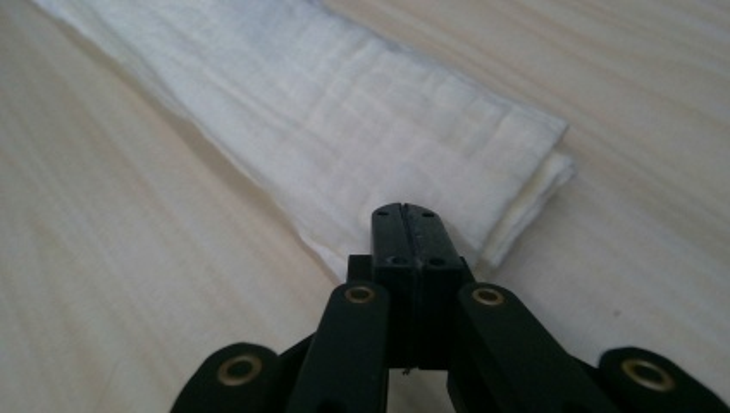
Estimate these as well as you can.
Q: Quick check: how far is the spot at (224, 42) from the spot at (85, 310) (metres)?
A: The distance is about 0.11 metres.
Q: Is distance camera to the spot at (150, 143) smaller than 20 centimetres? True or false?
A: true
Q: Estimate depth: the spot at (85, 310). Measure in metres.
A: I'd say 0.12 metres.
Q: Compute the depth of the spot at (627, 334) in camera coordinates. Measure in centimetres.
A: It's about 10 centimetres away.
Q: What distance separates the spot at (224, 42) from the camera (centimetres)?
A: 15 centimetres from the camera.
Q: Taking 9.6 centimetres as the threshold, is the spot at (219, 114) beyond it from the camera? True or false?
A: true
